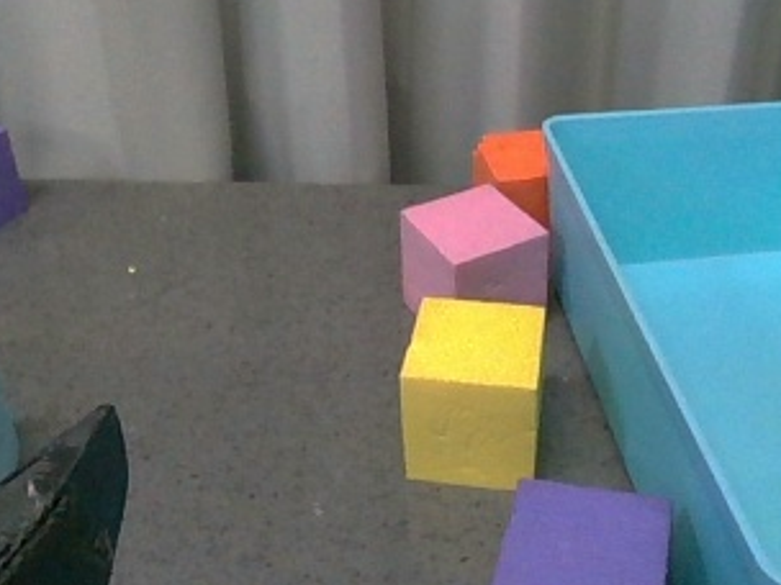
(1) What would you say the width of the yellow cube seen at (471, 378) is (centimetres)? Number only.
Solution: 5.9
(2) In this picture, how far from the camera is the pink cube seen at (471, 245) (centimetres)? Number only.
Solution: 52.7
